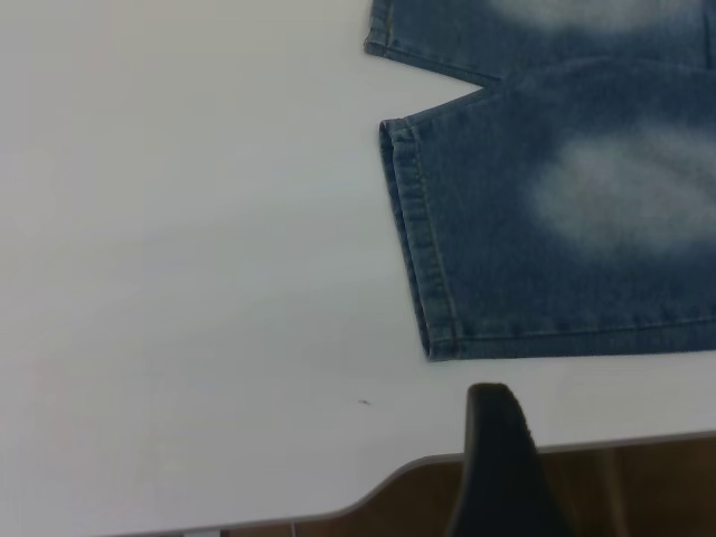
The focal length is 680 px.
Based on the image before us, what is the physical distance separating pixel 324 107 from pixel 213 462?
0.275 metres

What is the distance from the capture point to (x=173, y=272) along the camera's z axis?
18.38 inches

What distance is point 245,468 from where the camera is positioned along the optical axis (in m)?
0.398

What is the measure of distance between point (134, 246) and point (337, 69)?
0.677 ft

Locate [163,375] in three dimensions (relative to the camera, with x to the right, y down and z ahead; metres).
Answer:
(-0.126, 0.062, 0.429)

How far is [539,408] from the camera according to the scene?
0.411 m

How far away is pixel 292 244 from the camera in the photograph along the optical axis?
47.6cm

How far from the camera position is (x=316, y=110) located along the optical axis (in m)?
0.526

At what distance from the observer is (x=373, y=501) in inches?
15.46

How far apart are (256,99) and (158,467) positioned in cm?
28.3

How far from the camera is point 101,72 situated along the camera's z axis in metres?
0.547

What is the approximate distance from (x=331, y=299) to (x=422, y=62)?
7.98 inches

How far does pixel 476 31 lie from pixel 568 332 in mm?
245

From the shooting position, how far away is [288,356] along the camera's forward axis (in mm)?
433

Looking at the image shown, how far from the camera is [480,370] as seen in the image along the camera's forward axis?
16.73 inches

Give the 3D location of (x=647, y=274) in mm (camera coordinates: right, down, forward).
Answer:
(181, -1, 445)

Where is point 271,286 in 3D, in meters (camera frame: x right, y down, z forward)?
(-0.063, 0.007, 0.460)

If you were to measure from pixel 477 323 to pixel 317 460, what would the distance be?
0.130 meters
